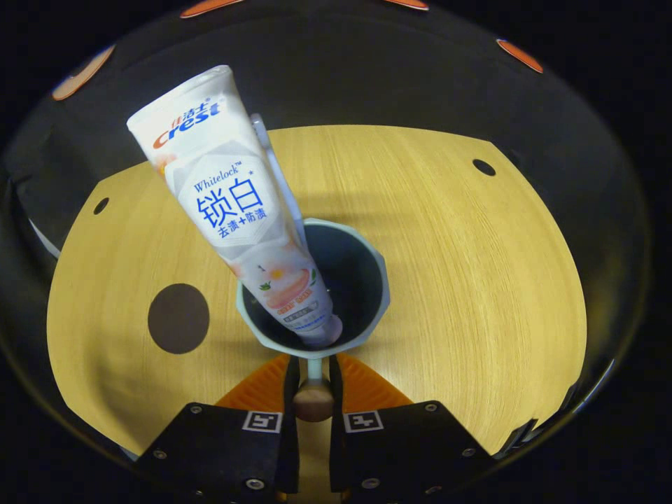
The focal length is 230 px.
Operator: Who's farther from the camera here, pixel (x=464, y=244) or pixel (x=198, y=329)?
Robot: pixel (x=464, y=244)
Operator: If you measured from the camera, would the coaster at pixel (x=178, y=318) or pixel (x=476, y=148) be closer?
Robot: coaster at pixel (x=178, y=318)
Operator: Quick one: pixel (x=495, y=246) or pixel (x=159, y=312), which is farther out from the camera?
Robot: pixel (x=495, y=246)
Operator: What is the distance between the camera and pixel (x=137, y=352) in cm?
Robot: 14.7
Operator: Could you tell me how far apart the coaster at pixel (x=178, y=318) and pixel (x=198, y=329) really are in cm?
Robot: 2.8
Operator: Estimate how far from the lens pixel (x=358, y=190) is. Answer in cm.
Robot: 25.6
